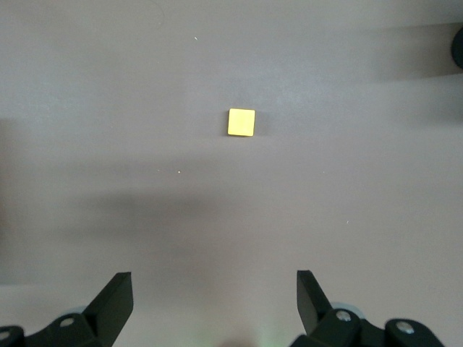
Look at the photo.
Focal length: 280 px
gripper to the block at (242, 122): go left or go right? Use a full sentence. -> The side of the gripper that the block at (242, 122) is on is the right.
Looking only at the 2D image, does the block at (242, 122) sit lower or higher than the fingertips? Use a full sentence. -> In the 2D image, the block at (242, 122) appears higher than the fingertips.
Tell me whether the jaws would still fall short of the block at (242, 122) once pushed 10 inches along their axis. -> Yes.
